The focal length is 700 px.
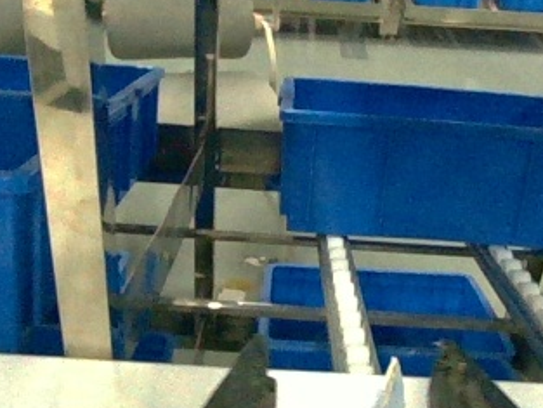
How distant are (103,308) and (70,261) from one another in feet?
0.145

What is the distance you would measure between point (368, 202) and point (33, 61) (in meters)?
0.577

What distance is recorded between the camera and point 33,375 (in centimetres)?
51.5

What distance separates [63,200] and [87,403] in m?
0.146

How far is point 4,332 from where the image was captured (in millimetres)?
604

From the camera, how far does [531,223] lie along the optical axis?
0.934 metres

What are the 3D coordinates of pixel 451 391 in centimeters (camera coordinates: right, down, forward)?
(2.3, 2.4, 8.9)

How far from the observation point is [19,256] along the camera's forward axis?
58.4 cm

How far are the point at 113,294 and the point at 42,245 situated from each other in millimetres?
127

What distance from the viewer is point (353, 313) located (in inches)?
28.92

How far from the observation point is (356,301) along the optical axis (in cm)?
76.2

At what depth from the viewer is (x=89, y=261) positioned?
1.605ft

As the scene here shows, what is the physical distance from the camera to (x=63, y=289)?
0.501 metres

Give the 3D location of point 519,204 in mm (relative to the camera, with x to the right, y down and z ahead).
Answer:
(332, 0, 924)

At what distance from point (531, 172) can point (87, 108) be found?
2.151 ft

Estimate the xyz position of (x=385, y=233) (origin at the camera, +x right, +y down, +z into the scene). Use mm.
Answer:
(156, 40, 941)

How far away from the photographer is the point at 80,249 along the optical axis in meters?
0.484
